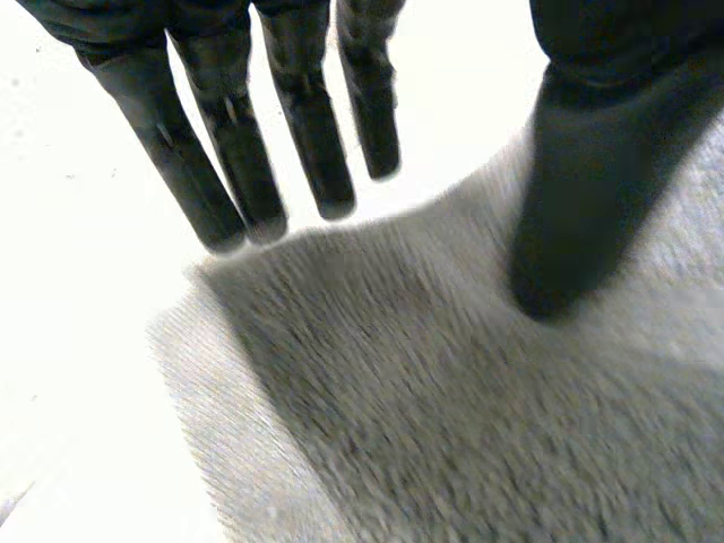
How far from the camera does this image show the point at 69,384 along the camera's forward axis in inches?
16.56

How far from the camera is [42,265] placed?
1.312 ft

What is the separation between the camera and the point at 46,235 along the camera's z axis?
0.399 m

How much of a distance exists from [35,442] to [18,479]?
3.5cm

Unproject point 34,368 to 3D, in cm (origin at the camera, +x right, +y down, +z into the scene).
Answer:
(-30.4, 8.6, 40.6)

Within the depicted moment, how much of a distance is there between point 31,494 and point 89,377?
0.111 meters

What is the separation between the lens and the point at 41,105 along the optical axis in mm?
386

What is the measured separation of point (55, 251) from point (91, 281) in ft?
0.127

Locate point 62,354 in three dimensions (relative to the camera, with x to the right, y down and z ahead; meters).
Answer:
(-0.284, 0.075, 0.415)

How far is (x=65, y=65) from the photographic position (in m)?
0.391

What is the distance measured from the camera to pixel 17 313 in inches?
15.57

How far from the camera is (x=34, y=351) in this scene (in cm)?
40.5

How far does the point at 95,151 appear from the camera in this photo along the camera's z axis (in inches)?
16.08

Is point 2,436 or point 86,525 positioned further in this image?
point 2,436

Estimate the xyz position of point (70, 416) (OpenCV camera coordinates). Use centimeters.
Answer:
(-28.2, 13.7, 42.4)

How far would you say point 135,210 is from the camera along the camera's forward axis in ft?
1.408

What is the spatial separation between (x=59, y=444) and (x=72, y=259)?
17.8cm

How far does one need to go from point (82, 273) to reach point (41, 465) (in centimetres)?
18.7

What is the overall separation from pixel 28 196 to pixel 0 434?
0.218 metres
